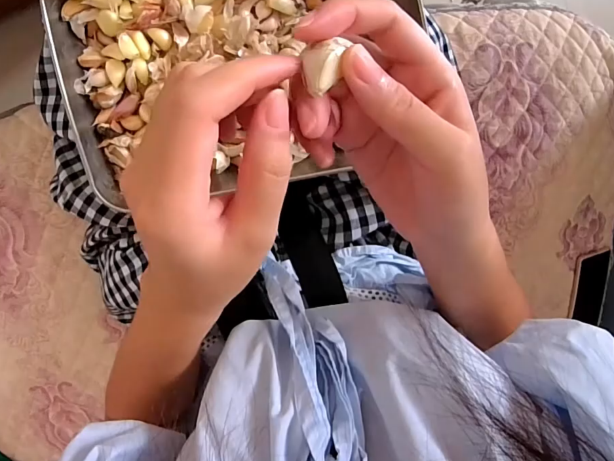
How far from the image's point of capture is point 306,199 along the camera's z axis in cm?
34.4

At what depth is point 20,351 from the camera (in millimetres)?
439

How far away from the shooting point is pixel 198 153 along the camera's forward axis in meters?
0.121

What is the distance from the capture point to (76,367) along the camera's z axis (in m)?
0.459

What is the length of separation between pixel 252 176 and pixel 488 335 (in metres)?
0.231

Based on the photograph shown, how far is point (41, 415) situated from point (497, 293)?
592 millimetres

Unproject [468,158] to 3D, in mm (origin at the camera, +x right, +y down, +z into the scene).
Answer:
(63, -28, 150)

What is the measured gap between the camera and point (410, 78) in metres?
0.158

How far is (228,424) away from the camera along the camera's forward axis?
0.196m

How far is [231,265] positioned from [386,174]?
85 millimetres

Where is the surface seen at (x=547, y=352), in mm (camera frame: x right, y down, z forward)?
(143, 65, 206)

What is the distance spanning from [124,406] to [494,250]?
0.870 feet

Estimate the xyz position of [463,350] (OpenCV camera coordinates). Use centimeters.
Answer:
(9.0, 6.4, 21.5)

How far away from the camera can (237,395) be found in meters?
0.211

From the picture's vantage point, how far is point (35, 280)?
1.359 ft

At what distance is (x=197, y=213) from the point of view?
0.132 meters
